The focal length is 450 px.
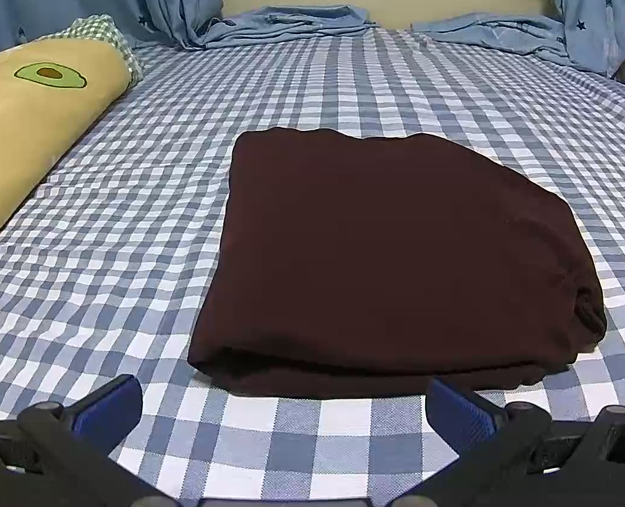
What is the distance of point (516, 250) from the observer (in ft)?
1.107

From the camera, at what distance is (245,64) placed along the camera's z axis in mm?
1024

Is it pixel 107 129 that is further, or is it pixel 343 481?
pixel 107 129

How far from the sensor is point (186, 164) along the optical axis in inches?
22.73

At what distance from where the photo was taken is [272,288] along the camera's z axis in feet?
0.950

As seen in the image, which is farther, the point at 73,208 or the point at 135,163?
the point at 135,163

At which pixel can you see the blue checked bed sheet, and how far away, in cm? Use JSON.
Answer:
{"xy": [136, 241], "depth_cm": 44.2}

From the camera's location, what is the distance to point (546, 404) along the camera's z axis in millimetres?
265

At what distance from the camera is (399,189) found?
403mm

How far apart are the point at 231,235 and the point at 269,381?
11.6 centimetres

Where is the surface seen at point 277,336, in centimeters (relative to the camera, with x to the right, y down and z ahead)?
(-2.1, 5.1, 26.6)

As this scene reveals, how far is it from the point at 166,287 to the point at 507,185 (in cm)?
35.0

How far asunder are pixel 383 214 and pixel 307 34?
107.9 cm

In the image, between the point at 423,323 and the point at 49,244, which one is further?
the point at 49,244

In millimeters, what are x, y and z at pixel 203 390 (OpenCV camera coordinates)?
(-75, 94, 288)

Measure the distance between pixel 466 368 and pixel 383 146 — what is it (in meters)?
0.294

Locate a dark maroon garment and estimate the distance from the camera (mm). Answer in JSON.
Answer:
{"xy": [394, 259], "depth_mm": 324}

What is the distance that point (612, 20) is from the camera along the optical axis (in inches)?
38.11

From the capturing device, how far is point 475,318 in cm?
28.6
